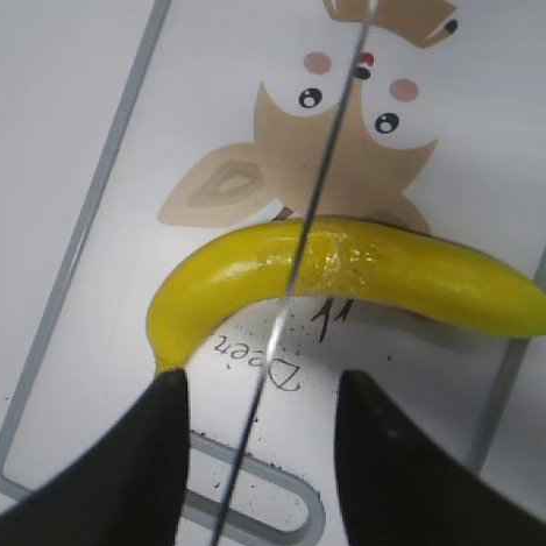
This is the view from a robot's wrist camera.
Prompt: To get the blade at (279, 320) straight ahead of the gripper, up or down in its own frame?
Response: Down

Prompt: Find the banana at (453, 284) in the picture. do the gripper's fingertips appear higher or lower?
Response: Lower

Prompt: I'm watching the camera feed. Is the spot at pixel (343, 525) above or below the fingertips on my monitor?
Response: Below

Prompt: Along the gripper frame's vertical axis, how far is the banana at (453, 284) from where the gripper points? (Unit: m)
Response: Down 0.026 metres

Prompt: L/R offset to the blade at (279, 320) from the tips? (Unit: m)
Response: Right 0.013 metres

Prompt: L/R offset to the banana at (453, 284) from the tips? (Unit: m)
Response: Right 0.086 metres

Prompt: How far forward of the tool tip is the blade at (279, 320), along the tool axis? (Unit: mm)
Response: About 160 millimetres

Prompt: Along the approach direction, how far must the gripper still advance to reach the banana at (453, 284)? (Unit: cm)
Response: About 12.8 centimetres

